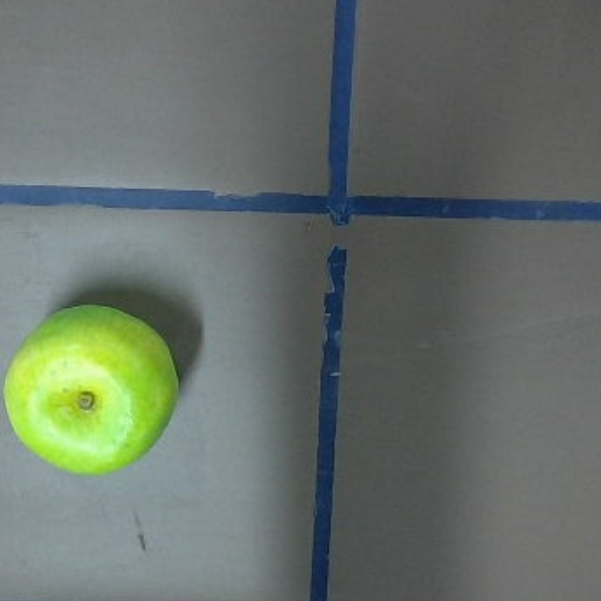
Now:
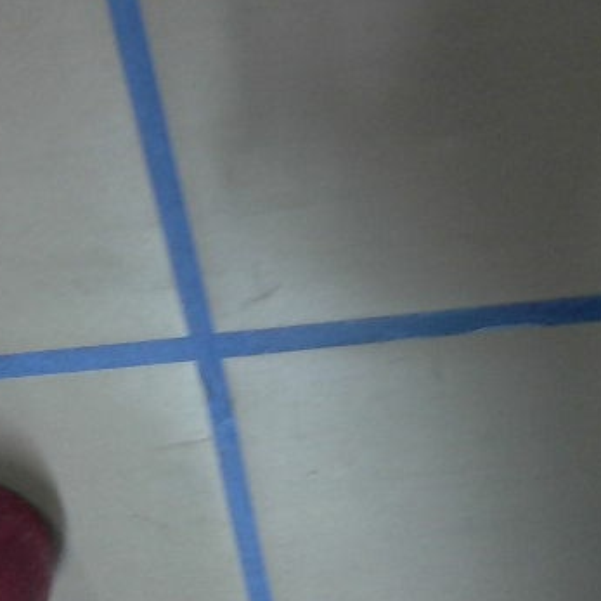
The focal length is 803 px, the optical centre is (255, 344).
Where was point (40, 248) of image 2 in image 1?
out of view
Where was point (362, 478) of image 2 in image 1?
out of view
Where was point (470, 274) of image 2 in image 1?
[56, 162]
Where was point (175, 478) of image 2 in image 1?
out of view
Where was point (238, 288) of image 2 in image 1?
out of view
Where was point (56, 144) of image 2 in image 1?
out of view
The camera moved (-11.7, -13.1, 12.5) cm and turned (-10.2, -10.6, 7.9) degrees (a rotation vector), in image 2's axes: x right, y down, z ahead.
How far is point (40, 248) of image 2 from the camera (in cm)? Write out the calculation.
Match in image 1: out of view, so can't triangulate
Depth by eye ≈ 28.7 cm
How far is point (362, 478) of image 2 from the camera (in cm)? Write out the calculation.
Match in image 1: out of view, so can't triangulate
Depth by eye ≈ 31.3 cm
